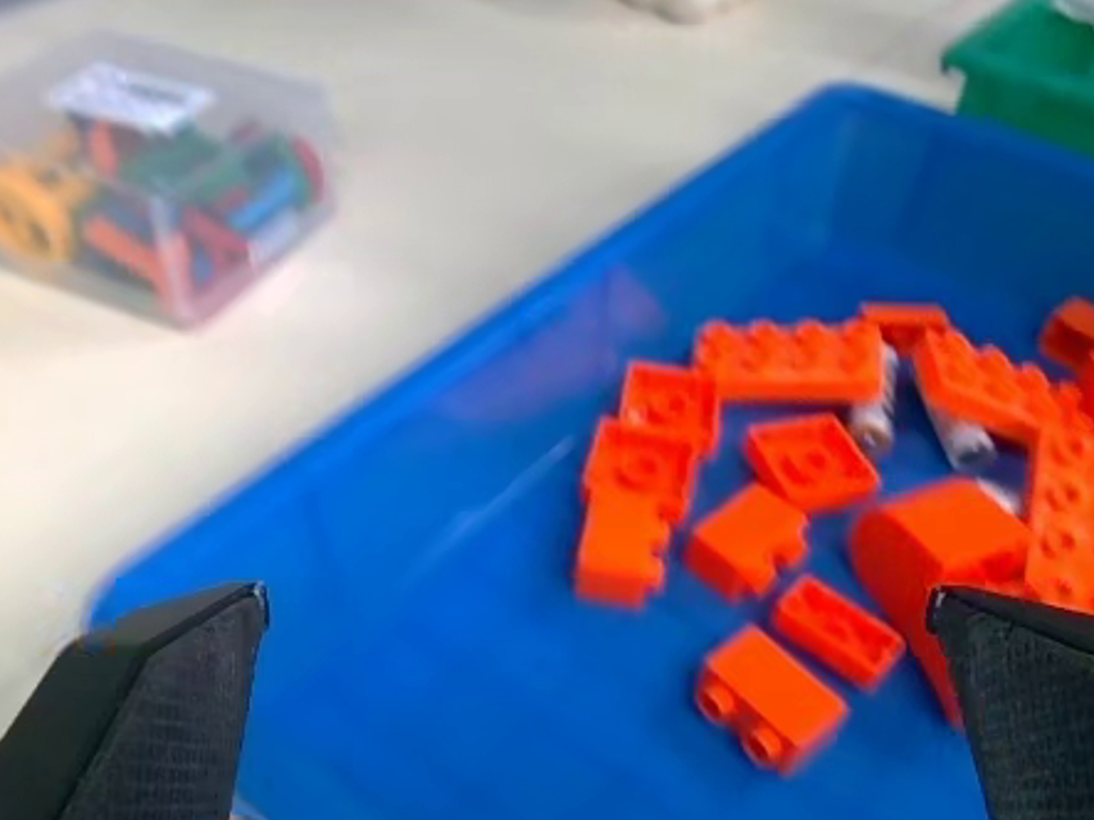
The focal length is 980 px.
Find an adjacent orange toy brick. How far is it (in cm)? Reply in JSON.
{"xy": [761, 692], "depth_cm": 23.0}
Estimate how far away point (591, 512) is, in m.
0.268
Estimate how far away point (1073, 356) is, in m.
0.349
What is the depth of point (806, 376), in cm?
31.0
